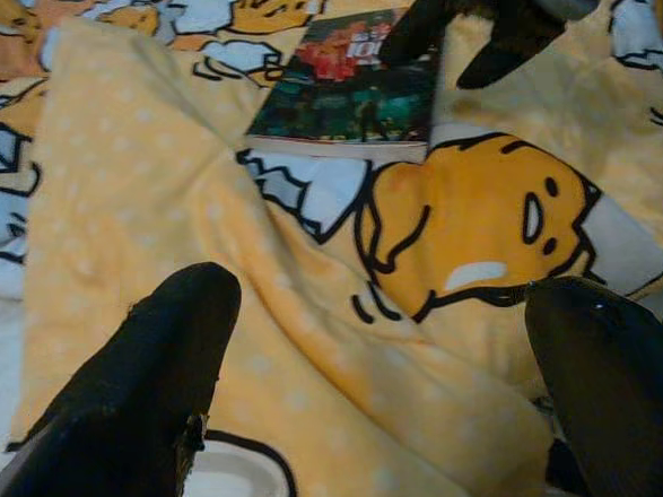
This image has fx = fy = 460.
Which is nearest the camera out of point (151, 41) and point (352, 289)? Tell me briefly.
Point (352, 289) is closer.
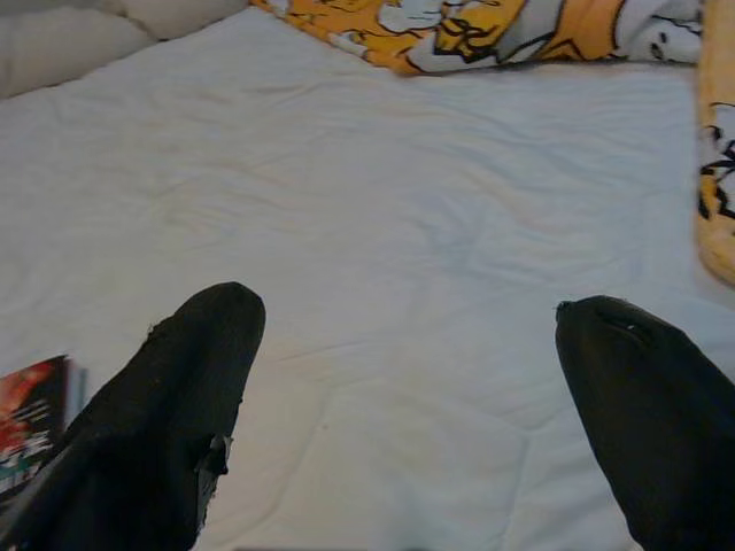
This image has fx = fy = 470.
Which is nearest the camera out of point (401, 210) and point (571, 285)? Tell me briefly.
Point (571, 285) is closer.
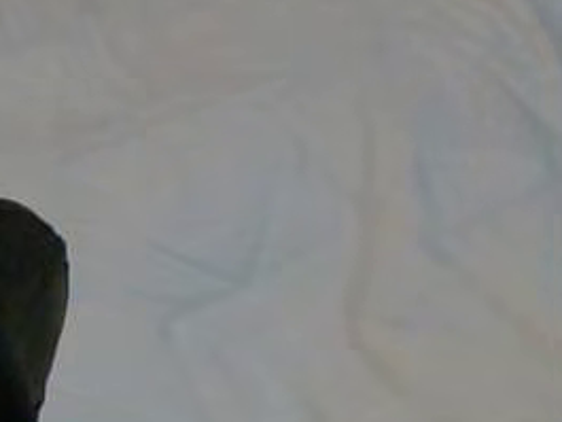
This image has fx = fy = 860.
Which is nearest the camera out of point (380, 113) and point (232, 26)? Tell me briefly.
Point (380, 113) is closer.
